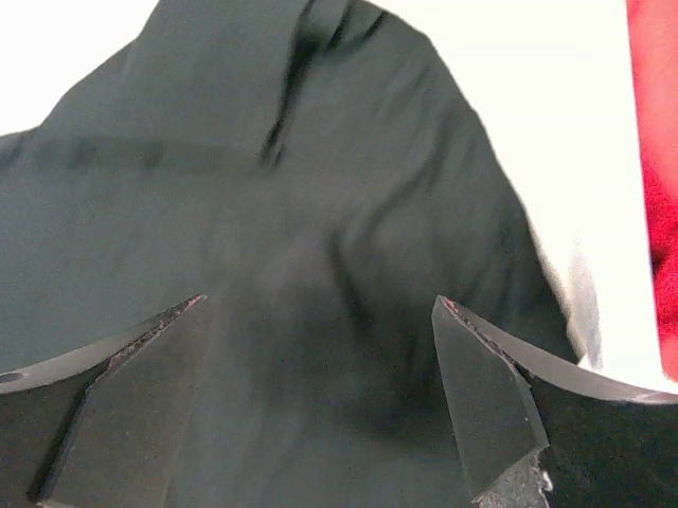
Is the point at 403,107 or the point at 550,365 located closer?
the point at 550,365

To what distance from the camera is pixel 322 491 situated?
0.247 meters

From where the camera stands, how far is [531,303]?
0.765 feet

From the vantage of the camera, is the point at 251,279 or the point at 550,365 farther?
the point at 251,279

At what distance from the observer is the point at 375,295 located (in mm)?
240

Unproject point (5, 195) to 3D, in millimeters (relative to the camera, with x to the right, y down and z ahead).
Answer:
(-204, -40, 250)

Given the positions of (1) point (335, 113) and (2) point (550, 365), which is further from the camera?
(1) point (335, 113)

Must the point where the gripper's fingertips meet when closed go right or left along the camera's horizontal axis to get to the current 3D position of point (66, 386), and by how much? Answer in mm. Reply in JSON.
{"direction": "left", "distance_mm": 41}

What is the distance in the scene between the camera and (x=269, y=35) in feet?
0.775

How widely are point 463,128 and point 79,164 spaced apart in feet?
0.744

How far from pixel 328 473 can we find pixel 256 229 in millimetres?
152

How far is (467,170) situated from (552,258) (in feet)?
0.224

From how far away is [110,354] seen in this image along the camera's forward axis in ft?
0.293

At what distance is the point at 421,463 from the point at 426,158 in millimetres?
178

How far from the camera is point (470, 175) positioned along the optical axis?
0.233 meters

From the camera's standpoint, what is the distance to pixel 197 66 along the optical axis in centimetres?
24.0

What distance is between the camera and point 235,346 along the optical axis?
247 mm

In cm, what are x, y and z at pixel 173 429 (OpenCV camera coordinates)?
(-4.7, 4.8, 11.6)

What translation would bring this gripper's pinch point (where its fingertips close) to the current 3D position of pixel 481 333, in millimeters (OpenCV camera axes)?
(43, 2, -43)

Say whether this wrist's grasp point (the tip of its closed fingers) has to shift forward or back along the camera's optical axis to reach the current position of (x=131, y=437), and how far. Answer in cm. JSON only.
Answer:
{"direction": "back", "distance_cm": 5.7}

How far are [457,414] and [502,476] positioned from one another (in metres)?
0.033

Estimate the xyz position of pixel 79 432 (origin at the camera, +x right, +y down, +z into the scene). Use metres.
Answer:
(-0.047, 0.031, 0.074)

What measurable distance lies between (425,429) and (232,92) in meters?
0.226

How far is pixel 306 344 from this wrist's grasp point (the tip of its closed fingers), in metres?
0.101

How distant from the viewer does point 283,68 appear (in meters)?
0.237
